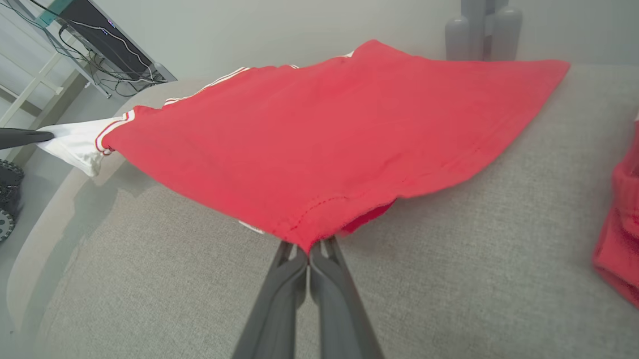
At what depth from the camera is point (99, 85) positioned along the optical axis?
4.759 feet

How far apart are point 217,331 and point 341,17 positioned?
0.57 m

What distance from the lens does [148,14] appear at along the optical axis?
0.73 m

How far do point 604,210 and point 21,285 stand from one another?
70.4cm

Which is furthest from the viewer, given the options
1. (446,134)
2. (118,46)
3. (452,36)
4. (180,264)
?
(118,46)

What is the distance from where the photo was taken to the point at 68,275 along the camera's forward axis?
0.33 meters

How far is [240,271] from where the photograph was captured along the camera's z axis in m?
0.23

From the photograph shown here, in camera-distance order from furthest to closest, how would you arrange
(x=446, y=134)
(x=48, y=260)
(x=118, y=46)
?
1. (x=118, y=46)
2. (x=48, y=260)
3. (x=446, y=134)

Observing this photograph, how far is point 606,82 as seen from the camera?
221mm

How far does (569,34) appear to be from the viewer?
0.44m

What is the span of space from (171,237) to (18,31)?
2.32 m

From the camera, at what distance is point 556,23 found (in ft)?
1.42

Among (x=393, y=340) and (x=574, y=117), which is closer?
(x=393, y=340)

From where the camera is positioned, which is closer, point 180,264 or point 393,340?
point 393,340

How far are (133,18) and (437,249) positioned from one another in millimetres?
981

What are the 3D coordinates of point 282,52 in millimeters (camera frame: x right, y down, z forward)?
(-95, -323, 700)

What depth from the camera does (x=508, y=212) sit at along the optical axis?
0.19m

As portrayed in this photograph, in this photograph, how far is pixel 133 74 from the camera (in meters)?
1.37

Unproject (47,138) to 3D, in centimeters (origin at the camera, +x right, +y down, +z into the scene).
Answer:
(-33.8, -5.1, 31.8)

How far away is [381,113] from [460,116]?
57 mm

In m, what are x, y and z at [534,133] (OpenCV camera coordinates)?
(0.159, -0.034, 0.211)

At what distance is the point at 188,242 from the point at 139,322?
8.3 cm

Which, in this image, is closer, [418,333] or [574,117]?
[418,333]
